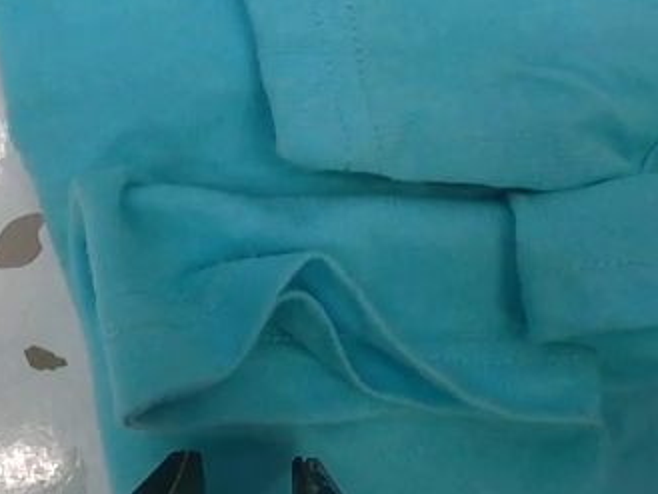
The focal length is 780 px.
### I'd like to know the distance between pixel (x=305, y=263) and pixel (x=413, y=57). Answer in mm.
Roughly 50mm.

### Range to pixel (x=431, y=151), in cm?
15.7cm or so.

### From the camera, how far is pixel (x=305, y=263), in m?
Maybe 0.135m.

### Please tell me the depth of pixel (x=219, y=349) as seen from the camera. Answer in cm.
12.9cm.

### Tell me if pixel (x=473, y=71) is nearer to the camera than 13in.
yes

